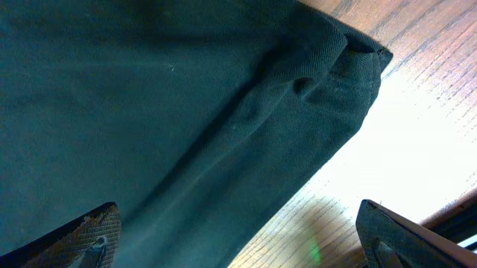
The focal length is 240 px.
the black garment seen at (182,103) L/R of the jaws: left
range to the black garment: 18cm
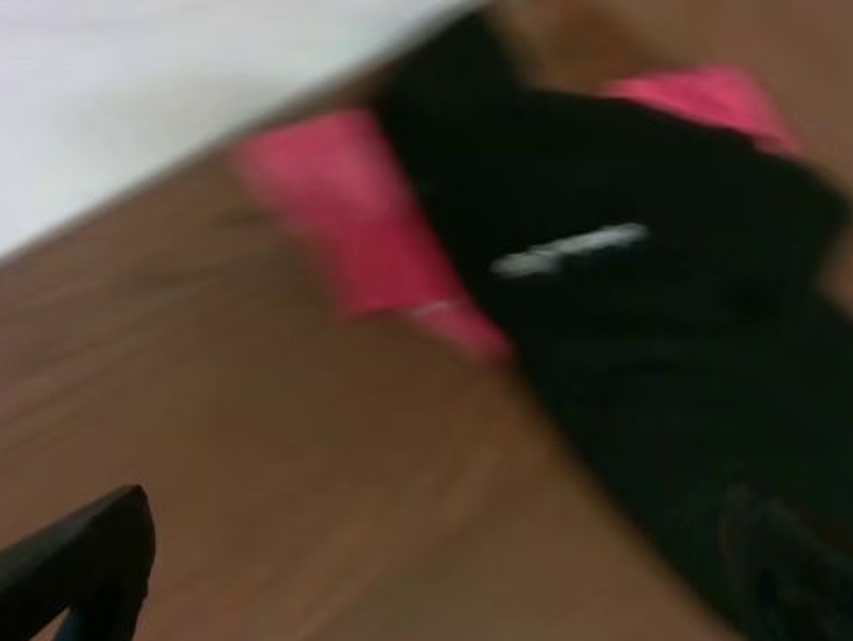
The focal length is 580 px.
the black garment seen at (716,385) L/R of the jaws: right
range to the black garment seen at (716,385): 37cm
